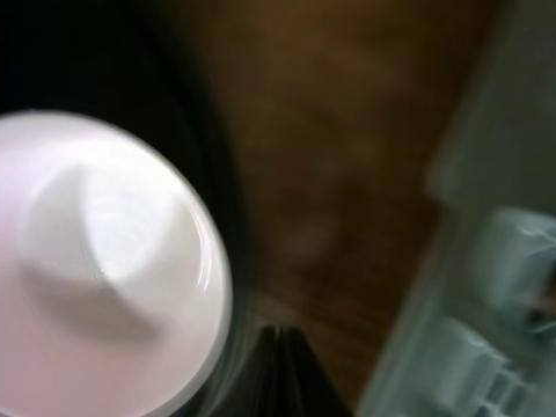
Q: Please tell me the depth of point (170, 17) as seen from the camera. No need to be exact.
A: 168 mm
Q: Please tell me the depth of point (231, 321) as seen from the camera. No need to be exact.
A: 191 mm
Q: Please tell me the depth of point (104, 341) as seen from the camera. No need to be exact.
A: 164 mm
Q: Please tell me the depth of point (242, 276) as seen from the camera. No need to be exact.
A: 188 mm
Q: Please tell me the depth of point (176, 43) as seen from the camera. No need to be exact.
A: 169 mm
